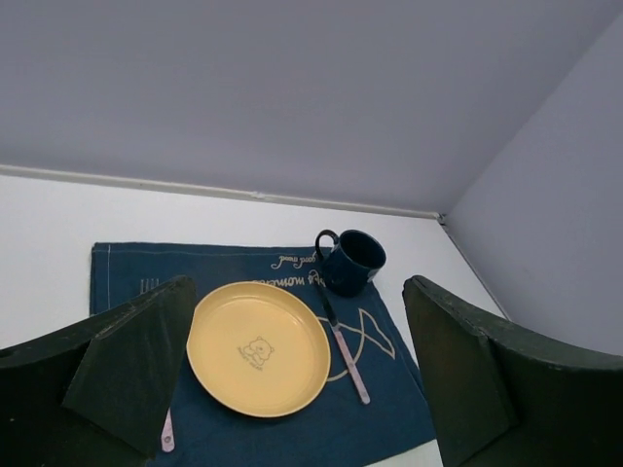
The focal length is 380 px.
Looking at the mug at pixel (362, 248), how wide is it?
around 4.3in
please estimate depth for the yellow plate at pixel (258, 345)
around 20.6in
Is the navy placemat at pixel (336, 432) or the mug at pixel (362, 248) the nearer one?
the navy placemat
